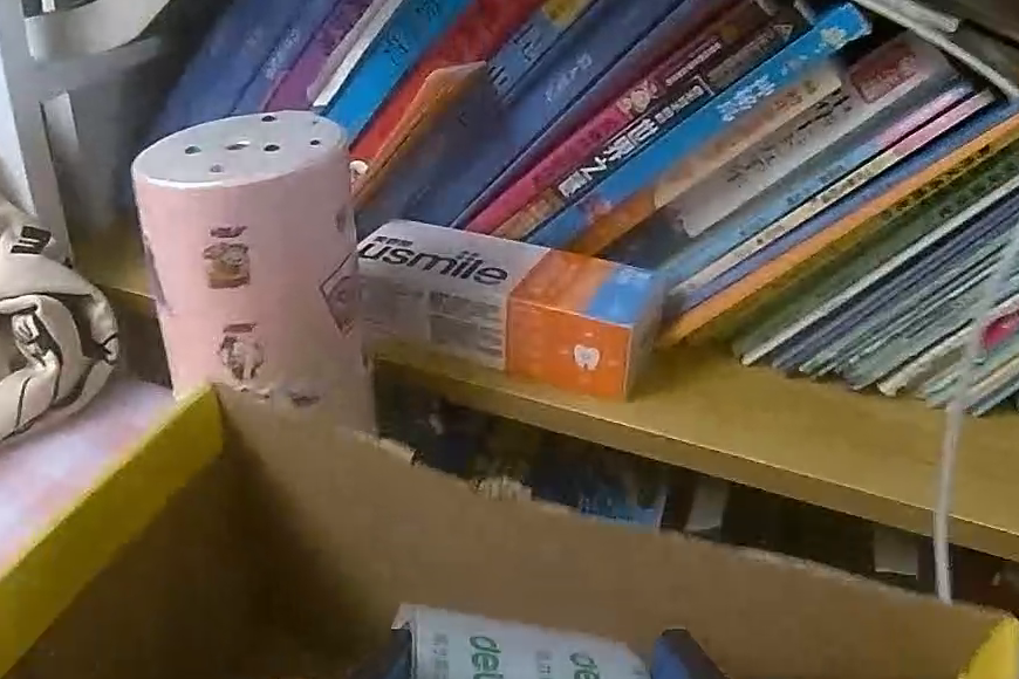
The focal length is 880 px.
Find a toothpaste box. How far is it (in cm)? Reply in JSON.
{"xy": [544, 315], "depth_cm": 37.5}
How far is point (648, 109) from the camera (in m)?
0.356
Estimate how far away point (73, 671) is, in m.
0.220
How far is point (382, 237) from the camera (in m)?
0.420
